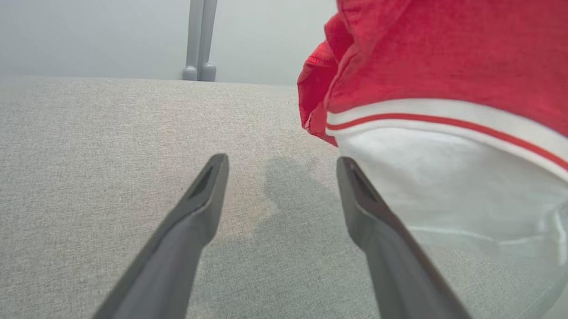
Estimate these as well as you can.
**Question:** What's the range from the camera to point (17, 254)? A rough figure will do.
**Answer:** ~19 cm

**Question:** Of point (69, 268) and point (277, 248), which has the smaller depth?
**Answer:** point (69, 268)

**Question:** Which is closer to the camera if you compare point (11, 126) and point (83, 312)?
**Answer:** point (83, 312)

